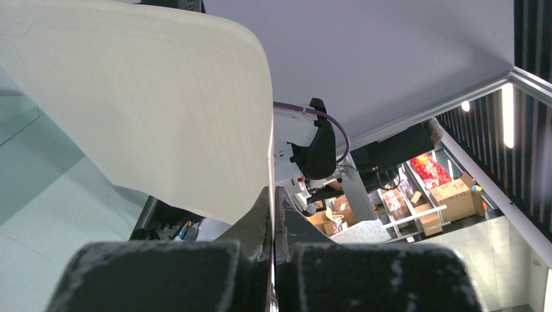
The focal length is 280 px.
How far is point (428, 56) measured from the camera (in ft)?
2.467

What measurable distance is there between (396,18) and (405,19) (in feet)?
0.076

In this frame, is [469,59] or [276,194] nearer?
[276,194]

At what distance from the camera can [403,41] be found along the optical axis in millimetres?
723

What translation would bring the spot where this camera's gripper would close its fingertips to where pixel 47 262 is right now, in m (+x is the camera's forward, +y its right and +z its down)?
(0.250, -0.331, 0.135)

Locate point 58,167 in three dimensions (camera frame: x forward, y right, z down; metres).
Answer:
(0.470, -0.372, 0.019)

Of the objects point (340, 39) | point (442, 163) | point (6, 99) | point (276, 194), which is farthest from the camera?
point (442, 163)

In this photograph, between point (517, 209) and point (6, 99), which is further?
point (517, 209)

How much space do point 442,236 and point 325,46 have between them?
4105 mm

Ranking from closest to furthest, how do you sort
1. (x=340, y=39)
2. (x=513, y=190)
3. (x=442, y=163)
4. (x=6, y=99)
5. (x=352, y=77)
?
(x=6, y=99)
(x=340, y=39)
(x=352, y=77)
(x=513, y=190)
(x=442, y=163)

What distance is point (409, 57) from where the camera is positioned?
29.57 inches

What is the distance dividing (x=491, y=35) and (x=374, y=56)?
12.06 inches

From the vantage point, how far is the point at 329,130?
1.521 feet

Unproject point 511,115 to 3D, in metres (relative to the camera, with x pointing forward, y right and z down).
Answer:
(3.060, 2.583, -0.453)

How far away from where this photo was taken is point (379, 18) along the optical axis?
0.686m

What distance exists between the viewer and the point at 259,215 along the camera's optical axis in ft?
0.326

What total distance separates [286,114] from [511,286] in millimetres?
4967

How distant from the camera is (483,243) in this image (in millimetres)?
3785

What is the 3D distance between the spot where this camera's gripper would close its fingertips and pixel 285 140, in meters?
0.334

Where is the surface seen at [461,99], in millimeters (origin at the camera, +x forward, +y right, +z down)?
(814, 537, -168)

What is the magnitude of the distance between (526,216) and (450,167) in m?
1.091

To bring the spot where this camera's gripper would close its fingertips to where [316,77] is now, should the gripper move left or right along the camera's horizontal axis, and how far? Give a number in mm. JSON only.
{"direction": "right", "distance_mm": 109}

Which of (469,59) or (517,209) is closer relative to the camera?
(469,59)

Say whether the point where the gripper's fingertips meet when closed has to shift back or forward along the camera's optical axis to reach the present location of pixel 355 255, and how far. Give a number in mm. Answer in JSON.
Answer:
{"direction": "back", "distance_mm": 116}

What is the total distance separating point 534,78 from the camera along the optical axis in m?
0.721

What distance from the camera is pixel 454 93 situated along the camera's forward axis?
2.701ft

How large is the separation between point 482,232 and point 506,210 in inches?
16.37
